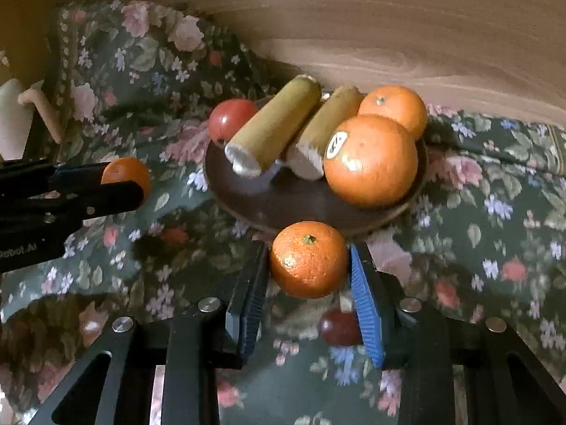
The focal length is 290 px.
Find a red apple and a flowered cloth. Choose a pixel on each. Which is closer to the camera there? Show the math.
Red apple: pixel (231, 118), depth ≈ 22.6 cm
Flowered cloth: pixel (525, 245), depth ≈ 17.6 cm
Depths: 17.6 < 22.6
Closer to the camera: flowered cloth
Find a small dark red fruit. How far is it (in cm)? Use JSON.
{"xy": [338, 327], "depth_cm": 13.7}
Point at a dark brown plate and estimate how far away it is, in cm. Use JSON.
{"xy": [268, 207], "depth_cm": 21.1}
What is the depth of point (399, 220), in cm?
20.5
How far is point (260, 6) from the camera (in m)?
0.311
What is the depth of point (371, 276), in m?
0.091
